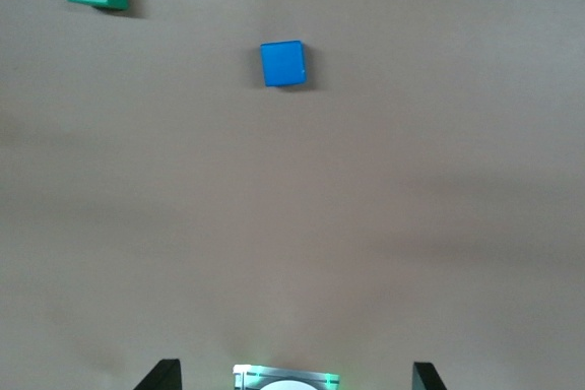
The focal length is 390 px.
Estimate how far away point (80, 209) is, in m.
0.605
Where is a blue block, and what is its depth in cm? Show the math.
Location: (282, 58)
Opposite edges: (280, 42), (286, 84)
Size in pixels = sqrt((286 - 280)^2 + (84 - 42)^2) = 42 px
Real size: about 4.9 cm
Depth = focal length * real size / size in pixels = 390 * 4.9 / 42 = 45.5 cm
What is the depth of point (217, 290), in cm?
66.0
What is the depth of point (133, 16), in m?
0.502
